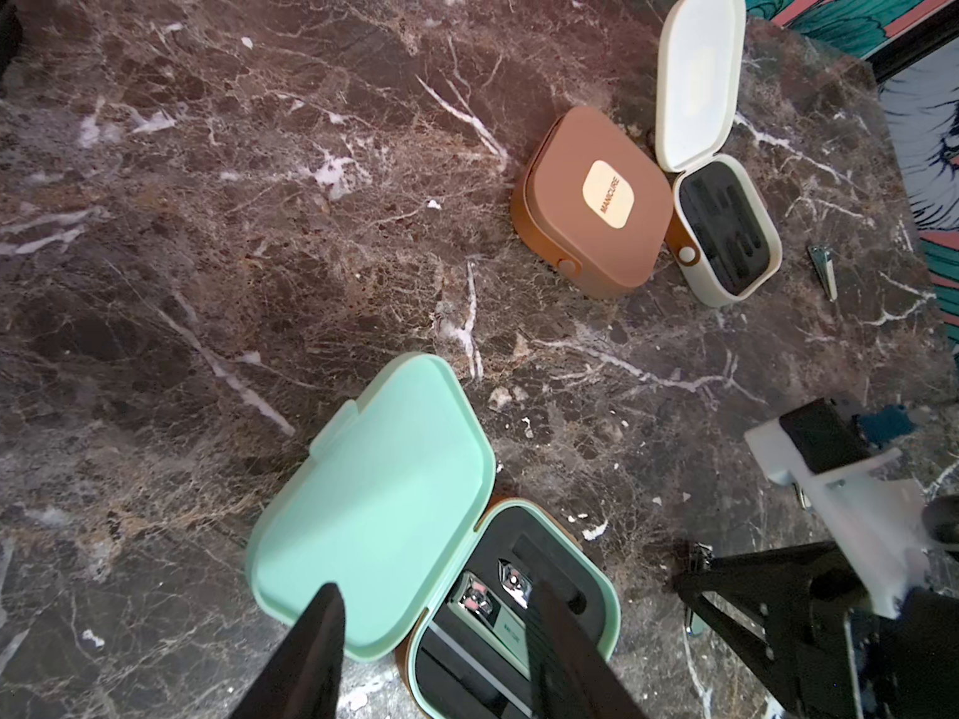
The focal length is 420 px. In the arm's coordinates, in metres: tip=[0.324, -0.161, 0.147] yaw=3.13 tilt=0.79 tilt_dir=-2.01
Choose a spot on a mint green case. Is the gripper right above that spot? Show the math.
Mint green case: at (373, 523)
Spot straight below the gripper: (354, 549)
Gap right in the picture ≈ 0.009 m
Gap up in the picture ≈ 0.008 m
Picture right, in the arm's axes = (cos(yaw), sin(yaw)) = (cos(3.13), sin(3.13)) = (-1.000, 0.012)
Picture up, in the arm's axes = (-sin(yaw), cos(yaw)) = (-0.012, -1.000)
Move = gap right × picture right + gap up × picture up = 0.009 × (-1.000, 0.012) + 0.008 × (-0.012, -1.000) = (-0.009, -0.008) m
Target = tip + move = (0.324, -0.161) + (-0.009, -0.008) = (0.315, -0.169) m
Length of the move = √((-0.009)² + (-0.008)²) = 0.012 m
Lined up (within 0.02 m)? 0.012 < 0.02, so yes
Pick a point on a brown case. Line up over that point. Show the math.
Brown case: at (590, 215)
Spot straight below the gripper: (354, 549)
Gap right in the picture ≈ 0.155 m
Gap up in the picture ≈ 0.183 m
Picture right, in the arm's axes = (cos(yaw), sin(yaw)) = (cos(3.13), sin(3.13)) = (-1.000, 0.012)
Picture up, in the arm's axes = (-sin(yaw), cos(yaw)) = (-0.012, -1.000)
Move = gap right × picture right + gap up × picture up = 0.155 × (-1.000, 0.012) + 0.183 × (-0.012, -1.000) = (-0.157, -0.181) m
Target = tip + move = (0.324, -0.161) + (-0.157, -0.181) = (0.167, -0.342) m
Length of the move = √((-0.157)² + (-0.181)²) = 0.240 m
Lined up before moving (within 0.02 m)? 0.240 ≥ 0.02, so no
